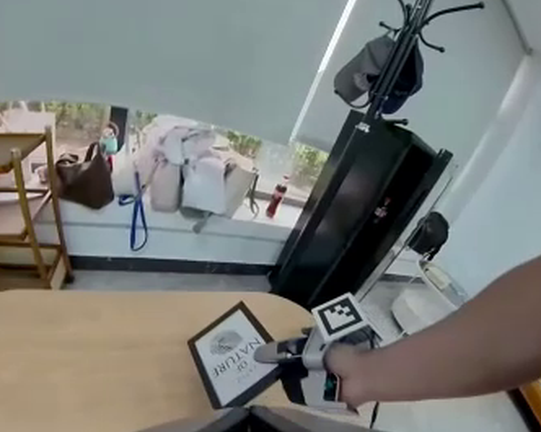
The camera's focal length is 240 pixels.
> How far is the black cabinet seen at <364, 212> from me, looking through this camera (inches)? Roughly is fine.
It's 39 inches away.
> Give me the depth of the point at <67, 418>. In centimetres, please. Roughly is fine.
I'd say 23 centimetres.
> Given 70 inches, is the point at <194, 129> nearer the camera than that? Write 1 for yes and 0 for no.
1
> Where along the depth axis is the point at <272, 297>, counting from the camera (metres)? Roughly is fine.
0.71 metres, roughly.
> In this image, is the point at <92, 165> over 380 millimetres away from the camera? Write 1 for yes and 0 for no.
1
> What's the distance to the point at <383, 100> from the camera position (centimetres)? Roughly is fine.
80 centimetres from the camera.
